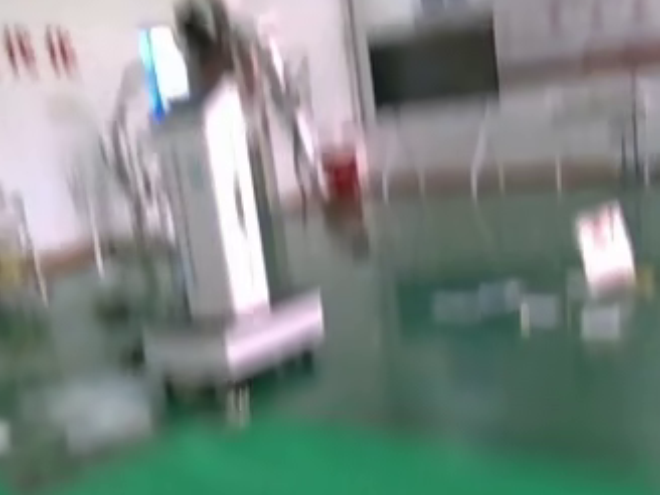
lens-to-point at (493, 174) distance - 7.30 m
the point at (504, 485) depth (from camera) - 0.65 m
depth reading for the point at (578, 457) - 2.23 m
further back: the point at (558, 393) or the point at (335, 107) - The point at (335, 107)
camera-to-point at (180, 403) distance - 3.15 m
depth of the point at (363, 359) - 3.37 m
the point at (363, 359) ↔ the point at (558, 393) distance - 0.92 m
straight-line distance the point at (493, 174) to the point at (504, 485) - 6.84 m
